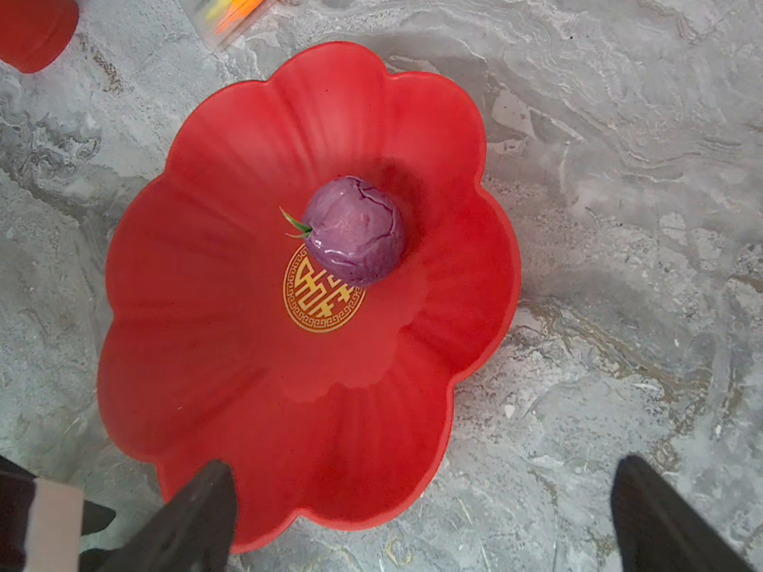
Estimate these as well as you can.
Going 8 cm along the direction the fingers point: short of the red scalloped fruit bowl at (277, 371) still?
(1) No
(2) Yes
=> (2)
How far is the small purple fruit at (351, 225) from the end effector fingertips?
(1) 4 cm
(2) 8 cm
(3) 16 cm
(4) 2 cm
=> (3)
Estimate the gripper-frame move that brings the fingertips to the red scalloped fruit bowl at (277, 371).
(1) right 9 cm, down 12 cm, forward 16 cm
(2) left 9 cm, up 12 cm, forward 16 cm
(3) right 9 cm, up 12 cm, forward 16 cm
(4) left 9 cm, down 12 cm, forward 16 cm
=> (4)
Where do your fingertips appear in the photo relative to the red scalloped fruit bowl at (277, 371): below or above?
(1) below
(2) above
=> (1)
